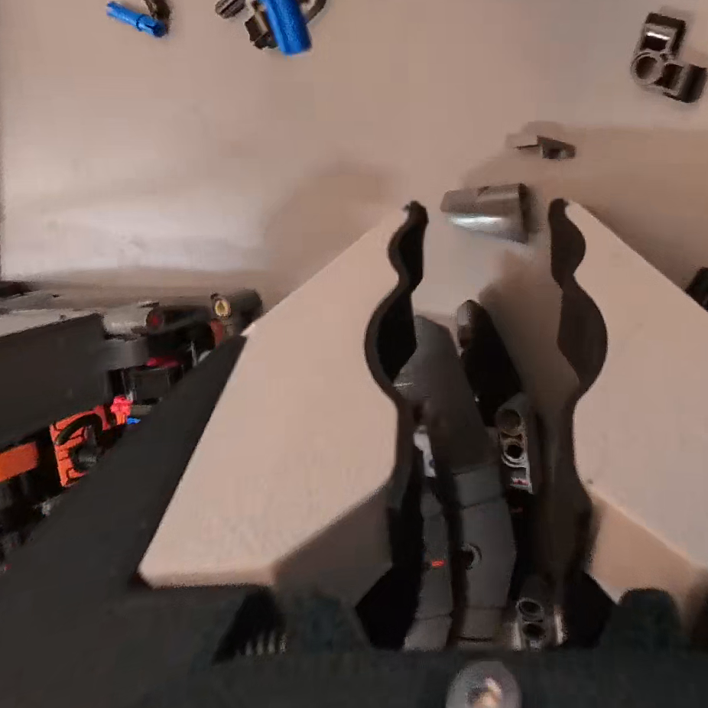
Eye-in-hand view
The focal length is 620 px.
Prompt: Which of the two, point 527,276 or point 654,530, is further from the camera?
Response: point 527,276

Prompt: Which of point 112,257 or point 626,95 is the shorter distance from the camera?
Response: point 626,95

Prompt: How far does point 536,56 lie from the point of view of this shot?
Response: 13.6 centimeters

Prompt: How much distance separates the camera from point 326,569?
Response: 7.2 centimeters

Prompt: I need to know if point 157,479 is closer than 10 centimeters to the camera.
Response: yep

